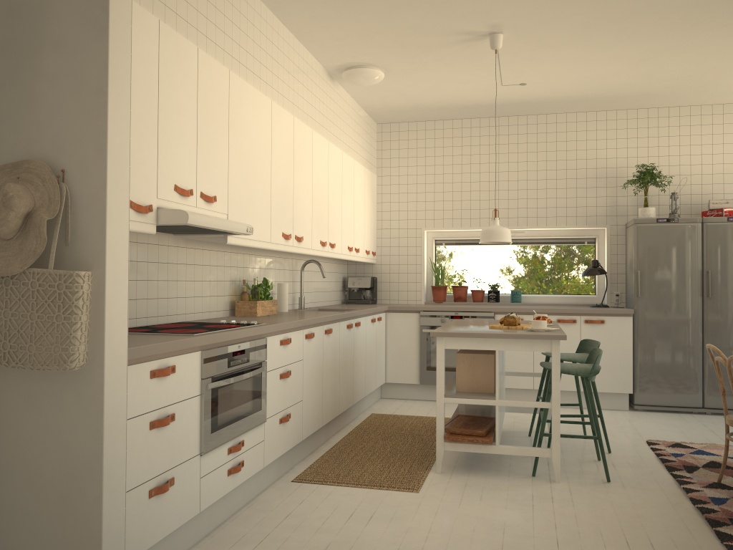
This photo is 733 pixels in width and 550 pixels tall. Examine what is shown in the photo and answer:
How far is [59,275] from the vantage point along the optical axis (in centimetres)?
199

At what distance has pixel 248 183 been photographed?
12.2ft

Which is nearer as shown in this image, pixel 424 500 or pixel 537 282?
pixel 424 500

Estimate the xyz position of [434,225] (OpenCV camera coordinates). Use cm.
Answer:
(72, -48, 677)

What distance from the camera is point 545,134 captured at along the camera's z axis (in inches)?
256

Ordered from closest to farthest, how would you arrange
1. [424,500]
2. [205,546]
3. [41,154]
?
1. [41,154]
2. [205,546]
3. [424,500]

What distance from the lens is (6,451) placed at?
2.11 m

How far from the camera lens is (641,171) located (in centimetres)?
597

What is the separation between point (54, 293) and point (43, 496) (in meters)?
0.67

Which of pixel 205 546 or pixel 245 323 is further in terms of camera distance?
pixel 245 323

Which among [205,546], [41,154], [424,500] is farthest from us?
[424,500]

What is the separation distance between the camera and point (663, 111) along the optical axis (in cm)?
624

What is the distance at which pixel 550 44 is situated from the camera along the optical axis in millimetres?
4608

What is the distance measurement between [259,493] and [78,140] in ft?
7.16

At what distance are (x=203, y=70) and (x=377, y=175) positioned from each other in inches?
151

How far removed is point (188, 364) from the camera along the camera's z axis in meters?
2.63

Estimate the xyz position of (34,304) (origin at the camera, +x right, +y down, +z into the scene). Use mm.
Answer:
(-1054, 109, 2017)

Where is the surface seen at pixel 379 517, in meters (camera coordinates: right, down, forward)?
(0.07, 1.22, 3.14)

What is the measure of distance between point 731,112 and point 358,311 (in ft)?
13.5

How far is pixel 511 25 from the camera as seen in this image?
14.0 feet

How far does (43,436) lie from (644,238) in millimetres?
5218

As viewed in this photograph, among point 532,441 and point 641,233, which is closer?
point 532,441

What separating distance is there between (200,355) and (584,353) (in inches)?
118
